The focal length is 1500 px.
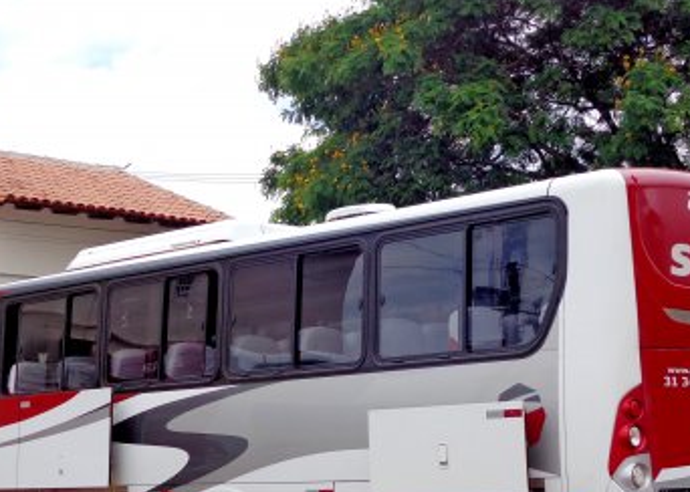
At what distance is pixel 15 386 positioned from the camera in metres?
13.1

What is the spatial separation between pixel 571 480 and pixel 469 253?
5.38 feet

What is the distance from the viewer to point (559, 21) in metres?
17.6

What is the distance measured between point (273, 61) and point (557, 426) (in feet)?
40.4

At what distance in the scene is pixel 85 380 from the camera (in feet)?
40.6

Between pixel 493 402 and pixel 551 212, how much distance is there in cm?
118

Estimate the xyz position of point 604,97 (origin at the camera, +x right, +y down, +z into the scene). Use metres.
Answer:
(3.06, -1.75, 17.54)

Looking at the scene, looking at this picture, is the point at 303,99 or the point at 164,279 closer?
the point at 164,279

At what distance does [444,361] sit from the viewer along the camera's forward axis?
9.37m

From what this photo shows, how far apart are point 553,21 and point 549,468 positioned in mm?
9770

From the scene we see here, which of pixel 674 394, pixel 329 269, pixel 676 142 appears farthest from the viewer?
pixel 676 142

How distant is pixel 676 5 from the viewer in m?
17.5

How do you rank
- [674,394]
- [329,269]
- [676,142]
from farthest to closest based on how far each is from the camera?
[676,142] → [329,269] → [674,394]

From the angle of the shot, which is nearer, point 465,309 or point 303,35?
point 465,309

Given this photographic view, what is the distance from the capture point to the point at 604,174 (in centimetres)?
878

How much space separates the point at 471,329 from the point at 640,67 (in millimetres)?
8388

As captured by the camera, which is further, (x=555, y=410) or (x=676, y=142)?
(x=676, y=142)

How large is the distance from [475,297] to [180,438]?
123 inches

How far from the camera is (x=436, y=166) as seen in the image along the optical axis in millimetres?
17682

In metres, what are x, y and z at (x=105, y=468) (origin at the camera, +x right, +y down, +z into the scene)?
(-1.88, 1.75, 11.86)

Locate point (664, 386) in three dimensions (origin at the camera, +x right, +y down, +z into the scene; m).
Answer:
(1.84, 0.81, 8.59)

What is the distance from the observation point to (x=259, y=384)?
10.7 m

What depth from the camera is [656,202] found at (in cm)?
884
